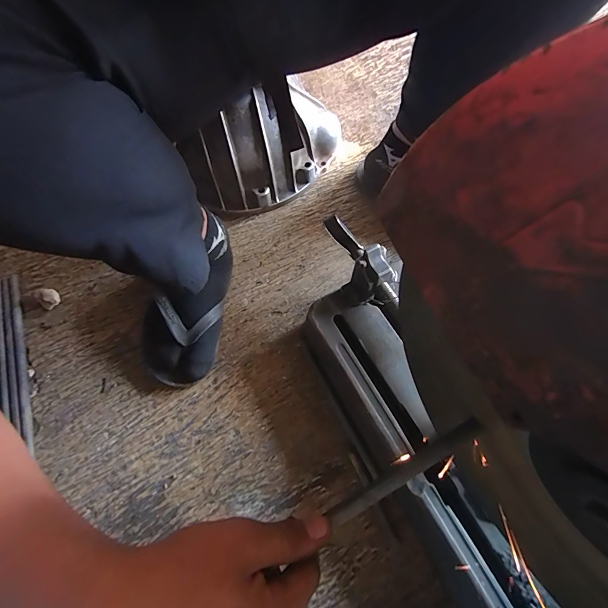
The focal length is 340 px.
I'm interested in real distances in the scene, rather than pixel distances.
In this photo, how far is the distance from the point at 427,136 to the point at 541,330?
89mm

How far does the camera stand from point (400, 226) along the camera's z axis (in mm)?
180

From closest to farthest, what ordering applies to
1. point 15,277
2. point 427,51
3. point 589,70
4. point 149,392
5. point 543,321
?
point 589,70, point 543,321, point 427,51, point 149,392, point 15,277

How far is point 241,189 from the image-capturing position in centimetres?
57.1

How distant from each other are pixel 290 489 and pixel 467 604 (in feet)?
0.720

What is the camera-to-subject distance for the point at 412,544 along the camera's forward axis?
387 millimetres

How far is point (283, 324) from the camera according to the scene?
51.0 centimetres

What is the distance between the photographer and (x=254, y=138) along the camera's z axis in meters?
0.530

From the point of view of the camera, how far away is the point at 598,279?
0.099m

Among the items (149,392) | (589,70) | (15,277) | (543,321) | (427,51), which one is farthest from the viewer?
(15,277)

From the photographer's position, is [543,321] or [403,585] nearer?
[543,321]

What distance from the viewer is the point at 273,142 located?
1.775 feet

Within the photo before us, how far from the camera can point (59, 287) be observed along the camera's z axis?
548mm

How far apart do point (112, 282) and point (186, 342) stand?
0.201 m

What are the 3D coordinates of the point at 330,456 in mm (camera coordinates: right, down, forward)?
(33, 189, 428)

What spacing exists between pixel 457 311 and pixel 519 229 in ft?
0.176

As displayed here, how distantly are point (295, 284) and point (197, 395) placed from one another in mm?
216

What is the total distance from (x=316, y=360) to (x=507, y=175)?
0.383 meters

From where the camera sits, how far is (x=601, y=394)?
0.112 meters

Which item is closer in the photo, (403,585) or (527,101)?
(527,101)

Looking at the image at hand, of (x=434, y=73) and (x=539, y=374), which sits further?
(x=434, y=73)

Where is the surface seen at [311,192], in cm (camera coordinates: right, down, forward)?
(1.3, -20.1, 62.2)

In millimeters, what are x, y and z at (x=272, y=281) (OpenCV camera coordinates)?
(-50, -36, 545)
